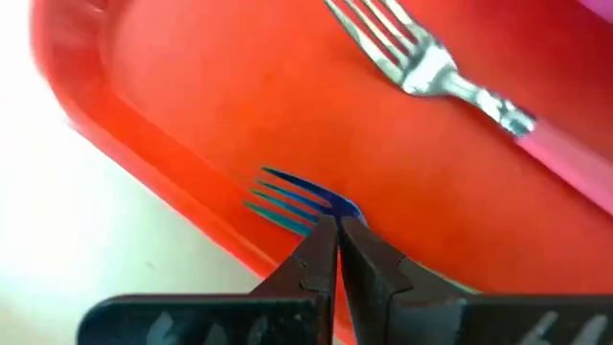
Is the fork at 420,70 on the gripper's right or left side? Right
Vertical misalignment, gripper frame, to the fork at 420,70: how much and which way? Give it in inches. 2.1 inches up
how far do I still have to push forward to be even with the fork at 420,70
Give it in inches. About 1.6 inches
